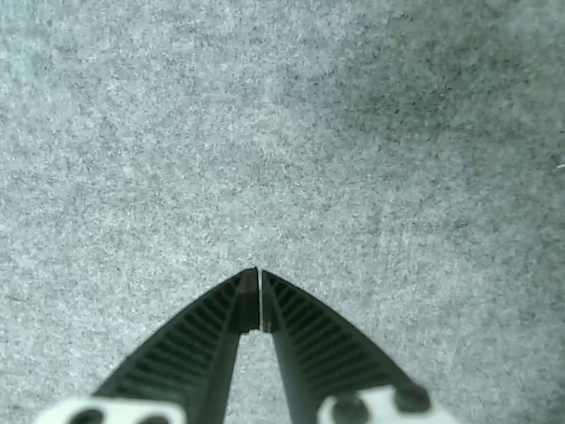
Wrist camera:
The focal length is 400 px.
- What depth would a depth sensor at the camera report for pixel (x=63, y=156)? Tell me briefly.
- The scene depth at pixel (x=63, y=156) is 22.2cm.
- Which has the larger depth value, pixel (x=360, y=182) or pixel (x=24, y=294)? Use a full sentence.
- Looking at pixel (x=360, y=182) and pixel (x=24, y=294), the one further back is pixel (x=24, y=294).
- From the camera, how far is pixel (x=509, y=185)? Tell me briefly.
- The z-distance from the camera to pixel (x=509, y=185) is 20.2cm.
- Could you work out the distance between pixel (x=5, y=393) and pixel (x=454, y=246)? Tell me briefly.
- Taking depth into account, pixel (x=5, y=393) and pixel (x=454, y=246) are 30.0cm apart.
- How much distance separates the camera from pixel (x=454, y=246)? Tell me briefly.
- In this image, the depth of pixel (x=454, y=246) is roughly 21.2cm.
